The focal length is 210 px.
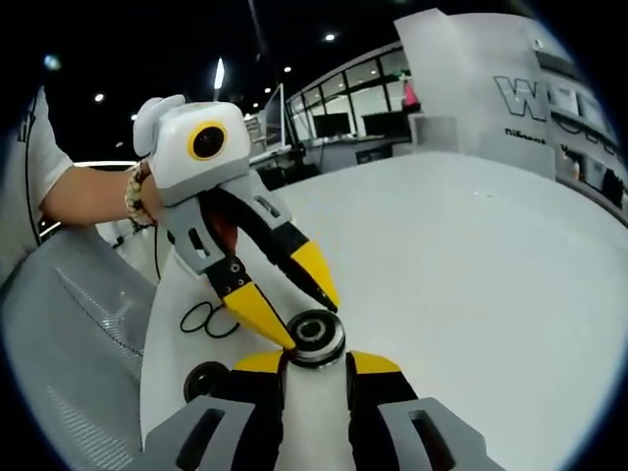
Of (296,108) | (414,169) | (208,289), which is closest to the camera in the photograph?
(208,289)

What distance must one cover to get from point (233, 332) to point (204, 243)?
90 millimetres

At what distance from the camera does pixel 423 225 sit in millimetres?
257

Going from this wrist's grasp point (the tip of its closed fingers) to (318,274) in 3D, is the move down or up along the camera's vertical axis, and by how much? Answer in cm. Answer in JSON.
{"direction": "up", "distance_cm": 4.6}

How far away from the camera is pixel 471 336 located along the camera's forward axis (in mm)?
111

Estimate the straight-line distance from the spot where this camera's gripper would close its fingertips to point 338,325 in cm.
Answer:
1.6

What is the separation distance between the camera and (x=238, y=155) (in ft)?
0.405

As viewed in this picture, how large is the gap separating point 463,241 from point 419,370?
0.568 ft

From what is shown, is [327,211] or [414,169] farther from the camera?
[414,169]

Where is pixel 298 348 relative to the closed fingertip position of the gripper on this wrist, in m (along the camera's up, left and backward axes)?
(0.000, 0.015, 0.006)

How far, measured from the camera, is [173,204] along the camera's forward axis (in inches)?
4.59

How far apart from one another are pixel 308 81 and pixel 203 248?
15.851ft

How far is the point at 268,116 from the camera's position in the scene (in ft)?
2.465

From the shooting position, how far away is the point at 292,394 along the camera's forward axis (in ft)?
0.359

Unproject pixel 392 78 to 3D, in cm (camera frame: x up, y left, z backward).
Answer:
(272.1, -121.6, -230.2)

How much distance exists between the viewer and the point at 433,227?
0.247 meters

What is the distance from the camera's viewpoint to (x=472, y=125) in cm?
130.1

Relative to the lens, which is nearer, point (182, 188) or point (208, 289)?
point (182, 188)

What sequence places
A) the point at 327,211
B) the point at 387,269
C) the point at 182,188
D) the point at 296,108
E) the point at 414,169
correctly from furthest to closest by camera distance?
the point at 296,108 → the point at 414,169 → the point at 327,211 → the point at 387,269 → the point at 182,188

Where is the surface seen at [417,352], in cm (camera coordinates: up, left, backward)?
(-7.0, -6.8, -11.7)

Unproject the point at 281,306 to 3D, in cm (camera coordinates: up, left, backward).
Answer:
(-5.2, 3.2, -18.3)

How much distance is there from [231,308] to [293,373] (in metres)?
0.062

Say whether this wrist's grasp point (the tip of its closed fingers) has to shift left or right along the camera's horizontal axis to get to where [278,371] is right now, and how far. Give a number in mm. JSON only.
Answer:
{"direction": "left", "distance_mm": 22}

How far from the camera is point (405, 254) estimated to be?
21.2 centimetres

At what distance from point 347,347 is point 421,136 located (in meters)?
1.816

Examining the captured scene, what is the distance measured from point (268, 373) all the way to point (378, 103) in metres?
3.904

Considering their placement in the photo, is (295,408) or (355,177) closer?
(295,408)
